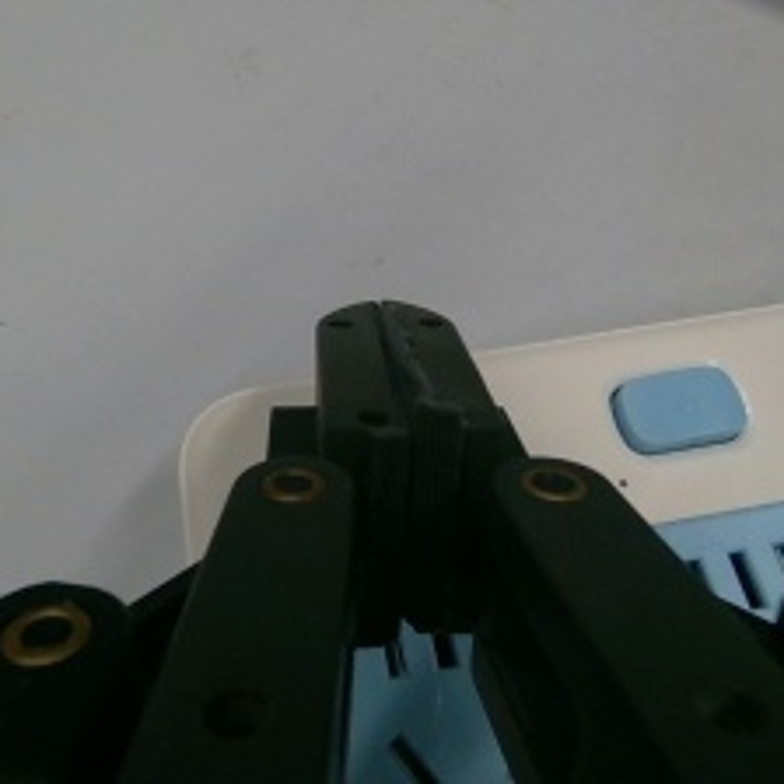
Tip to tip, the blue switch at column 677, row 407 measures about 1.8 cm.
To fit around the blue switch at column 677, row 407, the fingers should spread 1.2 cm.
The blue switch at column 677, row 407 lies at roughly 11.1 cm from the camera.
